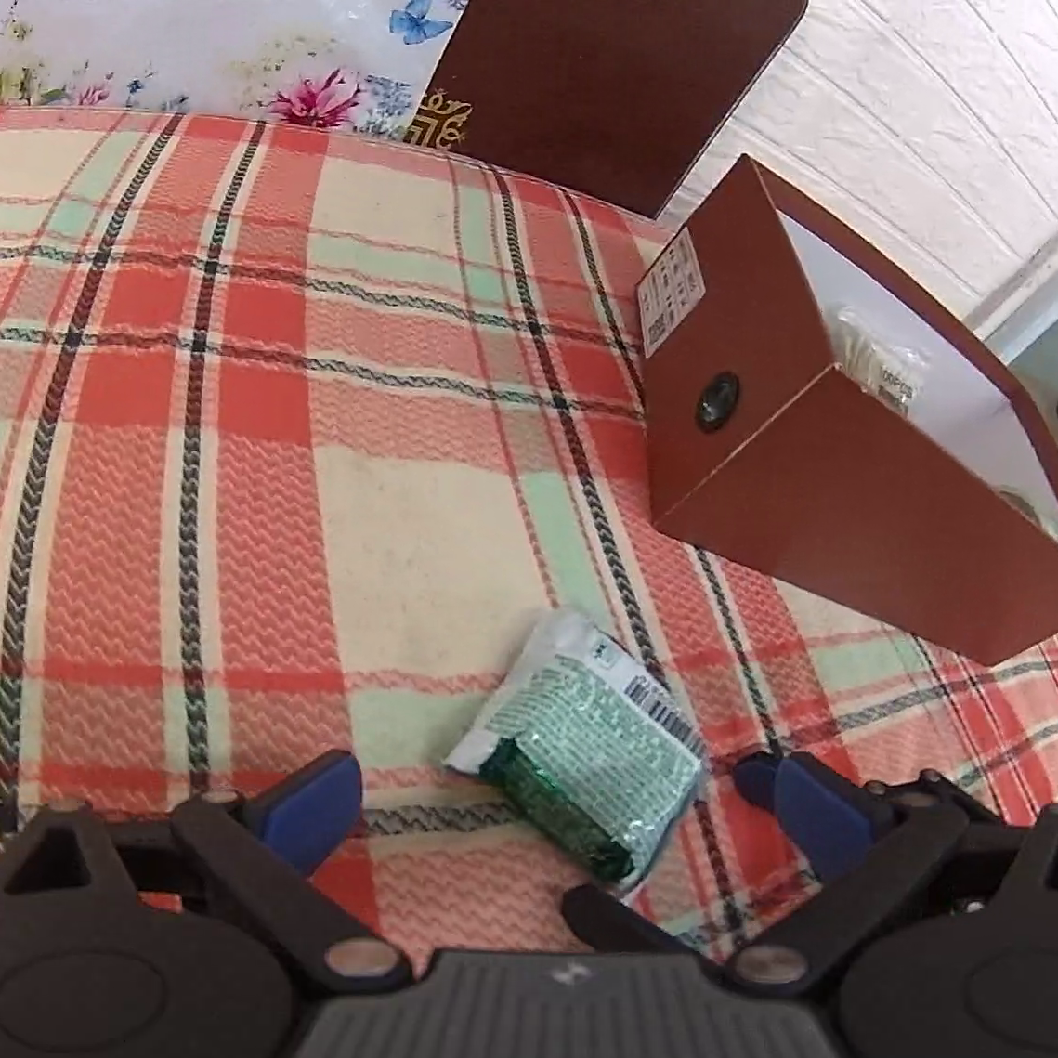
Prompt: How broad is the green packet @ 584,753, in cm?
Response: 6.1 cm.

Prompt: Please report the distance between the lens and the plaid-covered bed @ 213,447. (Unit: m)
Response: 0.189 m.

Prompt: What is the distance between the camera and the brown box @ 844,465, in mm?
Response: 231 mm.

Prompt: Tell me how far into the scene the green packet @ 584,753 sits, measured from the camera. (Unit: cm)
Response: 17.3 cm.

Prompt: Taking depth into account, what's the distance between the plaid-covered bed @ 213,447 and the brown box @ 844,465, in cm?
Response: 21.2 cm.

